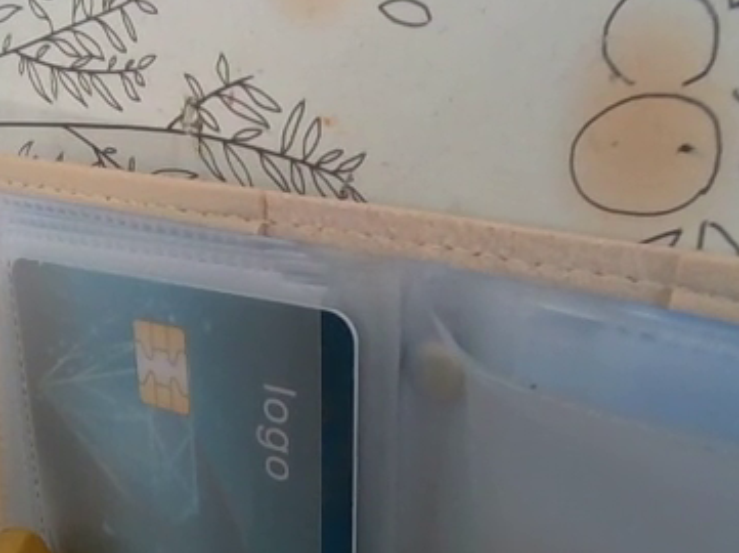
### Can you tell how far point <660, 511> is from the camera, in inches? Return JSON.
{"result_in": 3.1}

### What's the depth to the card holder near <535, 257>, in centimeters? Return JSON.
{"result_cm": 8.3}

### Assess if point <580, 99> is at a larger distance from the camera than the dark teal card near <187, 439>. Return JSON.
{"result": false}

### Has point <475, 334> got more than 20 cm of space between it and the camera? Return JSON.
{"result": false}

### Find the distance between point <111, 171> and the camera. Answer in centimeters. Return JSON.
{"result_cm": 11.0}

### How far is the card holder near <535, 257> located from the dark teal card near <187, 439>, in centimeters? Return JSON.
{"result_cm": 5.3}

